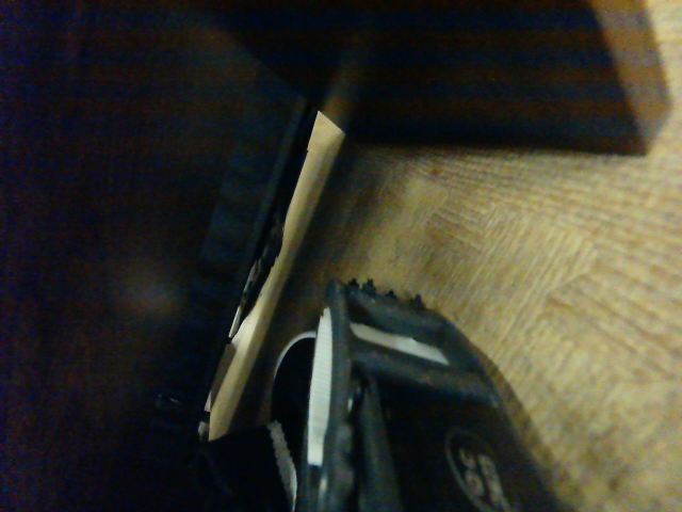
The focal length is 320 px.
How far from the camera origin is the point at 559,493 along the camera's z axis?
5.8 centimetres

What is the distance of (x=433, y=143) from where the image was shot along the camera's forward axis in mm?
129

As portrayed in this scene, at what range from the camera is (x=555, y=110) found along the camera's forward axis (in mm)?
67

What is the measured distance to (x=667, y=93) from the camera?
0.057 metres

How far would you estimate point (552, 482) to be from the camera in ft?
0.197

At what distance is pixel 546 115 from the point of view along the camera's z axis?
0.070 metres

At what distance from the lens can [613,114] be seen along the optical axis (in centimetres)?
5.8

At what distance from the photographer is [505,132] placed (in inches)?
3.45
